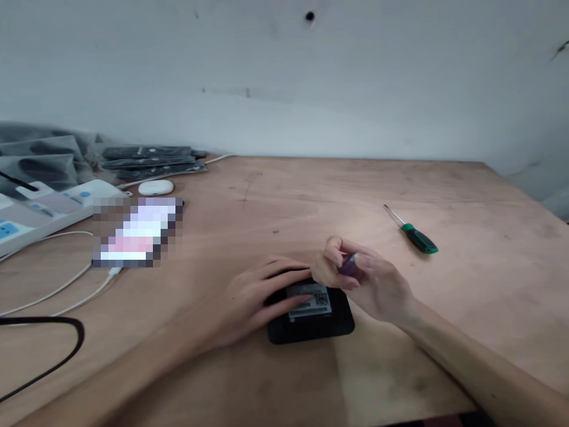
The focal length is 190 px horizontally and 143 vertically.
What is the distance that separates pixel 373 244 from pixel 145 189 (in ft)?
1.54

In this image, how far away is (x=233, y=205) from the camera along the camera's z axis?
39.9 centimetres

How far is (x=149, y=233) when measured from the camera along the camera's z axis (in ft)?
1.19

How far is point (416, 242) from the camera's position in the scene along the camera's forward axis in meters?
0.32

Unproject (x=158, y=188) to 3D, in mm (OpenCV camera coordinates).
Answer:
(-254, -68, 414)

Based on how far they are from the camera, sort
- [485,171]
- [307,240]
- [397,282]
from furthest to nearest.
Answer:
1. [485,171]
2. [307,240]
3. [397,282]

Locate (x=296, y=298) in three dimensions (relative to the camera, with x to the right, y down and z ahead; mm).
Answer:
(16, 142, 232)

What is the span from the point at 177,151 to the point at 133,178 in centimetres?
12.2

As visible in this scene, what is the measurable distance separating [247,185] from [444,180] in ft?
1.69

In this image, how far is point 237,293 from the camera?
0.720 ft

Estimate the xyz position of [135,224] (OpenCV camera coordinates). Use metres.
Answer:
(-0.252, 0.024, 0.350)

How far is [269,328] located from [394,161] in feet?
1.94

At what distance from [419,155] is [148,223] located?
707 millimetres

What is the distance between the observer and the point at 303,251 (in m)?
0.32

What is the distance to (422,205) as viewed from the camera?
39.5cm

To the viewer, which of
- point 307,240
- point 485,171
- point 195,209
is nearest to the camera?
point 307,240

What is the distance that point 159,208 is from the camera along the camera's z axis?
375 millimetres

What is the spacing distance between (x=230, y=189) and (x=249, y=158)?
150 millimetres

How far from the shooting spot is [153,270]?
305 mm

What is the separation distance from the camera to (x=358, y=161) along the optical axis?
0.51 metres

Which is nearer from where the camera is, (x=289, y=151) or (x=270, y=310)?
(x=270, y=310)

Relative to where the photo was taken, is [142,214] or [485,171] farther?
[485,171]

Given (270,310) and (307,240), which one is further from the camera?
(307,240)
